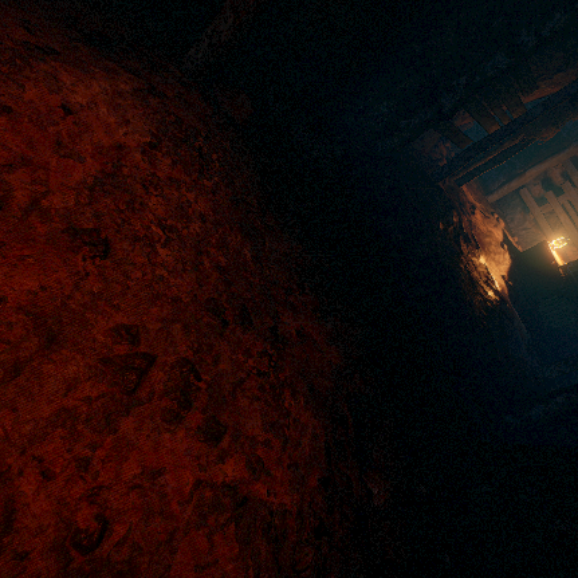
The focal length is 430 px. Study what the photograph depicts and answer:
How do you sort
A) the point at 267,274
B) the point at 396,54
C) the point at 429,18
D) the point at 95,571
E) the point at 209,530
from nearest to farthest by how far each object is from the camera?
the point at 95,571 < the point at 209,530 < the point at 267,274 < the point at 429,18 < the point at 396,54

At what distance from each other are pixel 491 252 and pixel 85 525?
9.83m

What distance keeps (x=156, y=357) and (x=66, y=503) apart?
0.73m

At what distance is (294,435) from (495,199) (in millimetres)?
12654

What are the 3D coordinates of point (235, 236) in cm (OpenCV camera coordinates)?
(-39, -39, 316)

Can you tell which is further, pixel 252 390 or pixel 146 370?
pixel 252 390

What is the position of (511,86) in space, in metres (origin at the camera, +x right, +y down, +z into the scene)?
(3.52, -3.20, 6.39)

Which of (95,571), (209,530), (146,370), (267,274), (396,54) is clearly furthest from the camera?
(396,54)

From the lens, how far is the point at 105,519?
6.20 feet

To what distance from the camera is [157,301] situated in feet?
8.16

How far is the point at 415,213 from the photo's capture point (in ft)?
21.2

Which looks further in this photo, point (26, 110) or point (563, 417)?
point (563, 417)

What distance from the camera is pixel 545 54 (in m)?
6.62

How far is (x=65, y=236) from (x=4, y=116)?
2.46ft

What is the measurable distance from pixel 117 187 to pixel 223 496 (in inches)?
71.0

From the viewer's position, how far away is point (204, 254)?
287 cm

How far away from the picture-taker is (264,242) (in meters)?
3.45

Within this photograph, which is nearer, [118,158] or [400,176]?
[118,158]

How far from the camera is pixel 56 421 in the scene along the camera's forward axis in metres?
1.93

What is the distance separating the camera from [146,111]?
2948 mm

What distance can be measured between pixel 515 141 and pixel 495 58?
14.0 feet

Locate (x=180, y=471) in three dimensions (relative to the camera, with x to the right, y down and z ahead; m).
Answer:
(-0.51, 0.86, 2.12)

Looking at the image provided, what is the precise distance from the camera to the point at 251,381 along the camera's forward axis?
2576 mm
